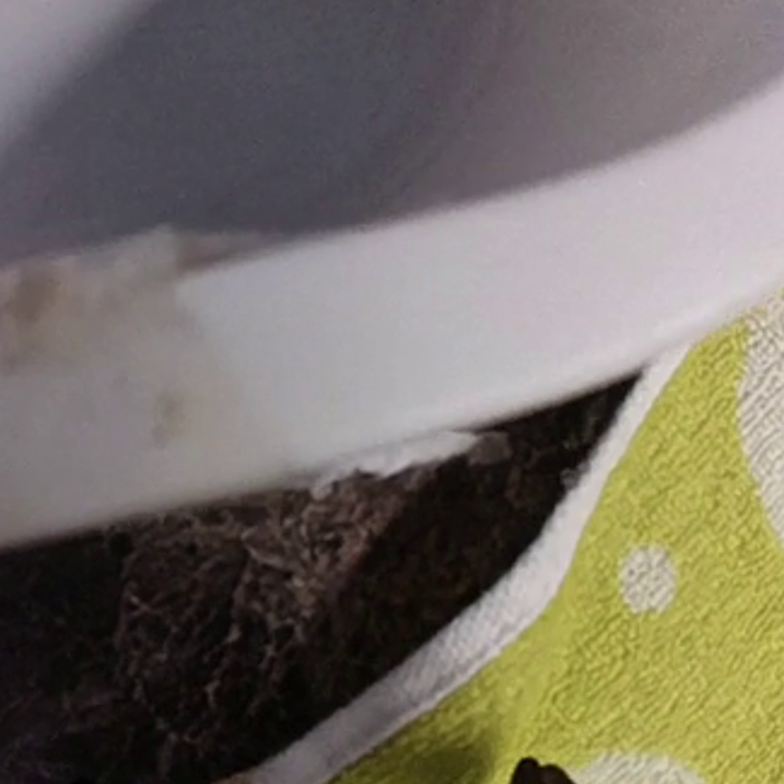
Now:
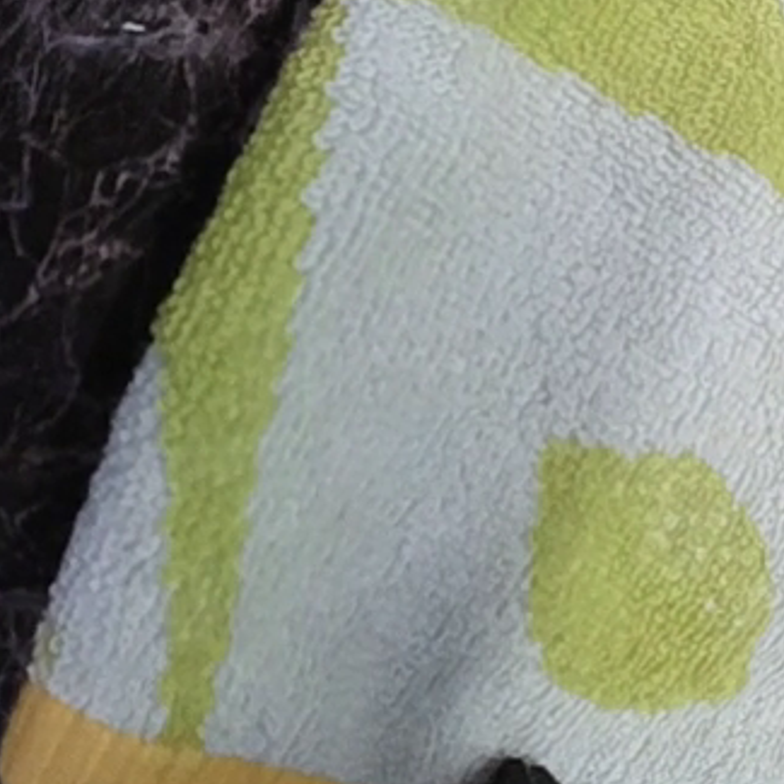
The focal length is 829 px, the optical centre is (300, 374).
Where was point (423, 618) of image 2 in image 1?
out of view
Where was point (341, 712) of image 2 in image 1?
out of view
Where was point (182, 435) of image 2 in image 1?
out of view
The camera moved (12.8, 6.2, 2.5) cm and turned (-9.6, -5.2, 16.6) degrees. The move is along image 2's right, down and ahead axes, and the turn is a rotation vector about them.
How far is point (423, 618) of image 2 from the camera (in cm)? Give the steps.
Same point in image 1: out of view, so can't triangulate
Depth by eye ≈ 8.9 cm
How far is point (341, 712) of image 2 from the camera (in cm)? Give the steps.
Same point in image 1: out of view, so can't triangulate
Depth by eye ≈ 9.0 cm
